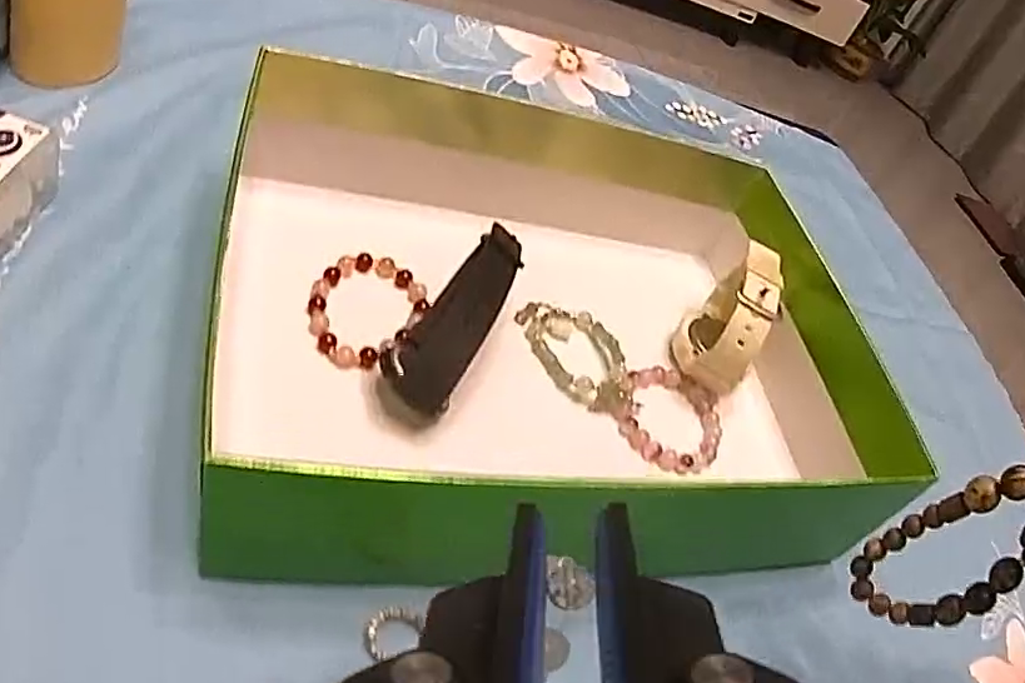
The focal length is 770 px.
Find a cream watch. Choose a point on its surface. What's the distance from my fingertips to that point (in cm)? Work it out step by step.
Where the fingertips would meet: at (563, 529), depth ≈ 13.1 cm
Cream watch: at (715, 345), depth ≈ 34.4 cm
Ahead = object depth - fingertip depth = 34.4 - 13.1 = 21.3 cm
Right of the fingertips ≈ 6.8 cm
Down from the fingertips ≈ -2.7 cm
Distance = √(ahead² + right² + down²) = √(21.3² + 6.8² + (-2.7)²) = 22.5 cm
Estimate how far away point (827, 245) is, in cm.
54.8
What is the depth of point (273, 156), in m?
0.335
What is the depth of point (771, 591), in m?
0.310
